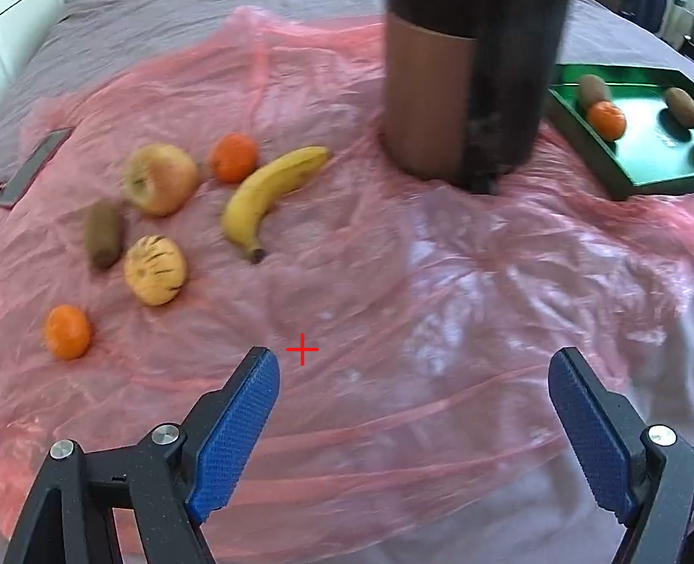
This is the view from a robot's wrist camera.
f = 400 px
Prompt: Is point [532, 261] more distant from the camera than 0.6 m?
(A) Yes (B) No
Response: B

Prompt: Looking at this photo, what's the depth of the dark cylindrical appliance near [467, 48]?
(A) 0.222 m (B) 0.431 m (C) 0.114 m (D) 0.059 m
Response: A

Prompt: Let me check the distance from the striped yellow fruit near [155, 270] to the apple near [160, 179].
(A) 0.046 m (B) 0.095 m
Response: B

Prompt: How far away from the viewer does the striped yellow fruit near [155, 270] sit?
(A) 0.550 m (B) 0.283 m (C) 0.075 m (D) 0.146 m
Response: B

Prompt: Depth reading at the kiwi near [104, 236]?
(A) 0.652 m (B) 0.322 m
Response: B

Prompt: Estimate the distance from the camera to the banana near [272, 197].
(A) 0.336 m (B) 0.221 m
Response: A

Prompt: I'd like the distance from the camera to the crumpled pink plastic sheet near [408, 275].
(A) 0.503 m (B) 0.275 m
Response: B

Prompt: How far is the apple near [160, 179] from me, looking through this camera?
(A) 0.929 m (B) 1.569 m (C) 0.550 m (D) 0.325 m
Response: D

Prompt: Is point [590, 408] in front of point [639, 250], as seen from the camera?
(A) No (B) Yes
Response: B

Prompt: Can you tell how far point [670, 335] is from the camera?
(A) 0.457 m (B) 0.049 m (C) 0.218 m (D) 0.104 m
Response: C

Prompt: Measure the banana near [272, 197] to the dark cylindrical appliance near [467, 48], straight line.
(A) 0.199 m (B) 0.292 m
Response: A

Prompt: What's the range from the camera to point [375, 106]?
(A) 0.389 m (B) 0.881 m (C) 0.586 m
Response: A

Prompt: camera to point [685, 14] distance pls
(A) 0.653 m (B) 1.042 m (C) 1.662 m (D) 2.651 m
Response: B

